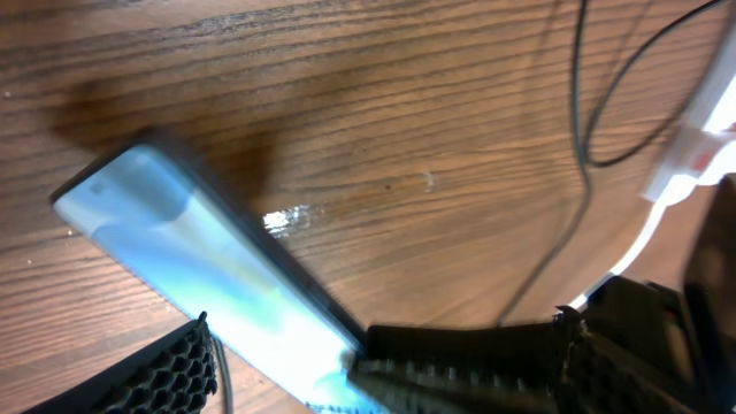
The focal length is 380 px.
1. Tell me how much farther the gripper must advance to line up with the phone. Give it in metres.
0.030 m
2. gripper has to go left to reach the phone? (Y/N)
Y
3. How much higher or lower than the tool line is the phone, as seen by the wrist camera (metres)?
up 0.025 m
